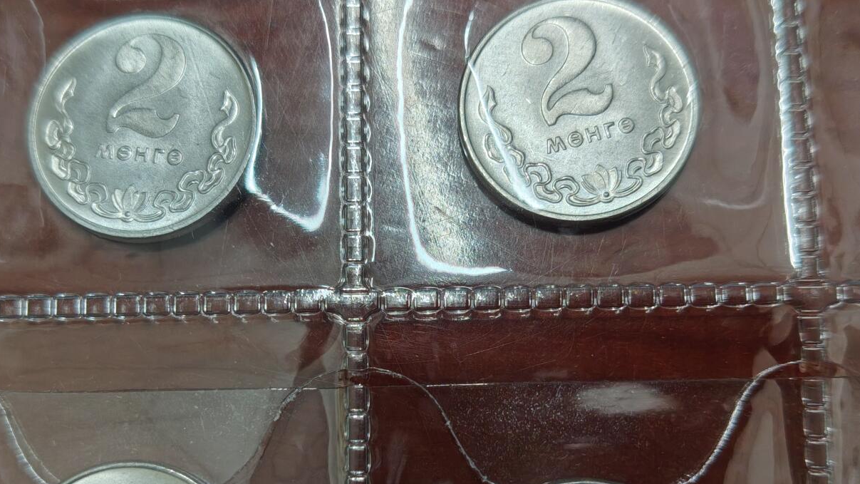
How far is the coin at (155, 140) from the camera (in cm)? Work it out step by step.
Edges: (27, 126), (257, 126)
Real span ≈ 2.0 cm
Apparent span = 257 - 27 = 230 px
Focal length ≈ 960 px
Distance from the camera = focal length · real span / apparent span = 960 · 2.0 / 230 = 8.3 cm
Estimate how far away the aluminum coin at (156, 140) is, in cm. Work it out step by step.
Edges: (27, 126), (258, 126)
Real span ≈ 2.0 cm
Apparent span = 258 - 27 = 231 px
Distance from the camera = focal length · real span / apparent span = 960 · 2.0 / 231 = 8.3 cm
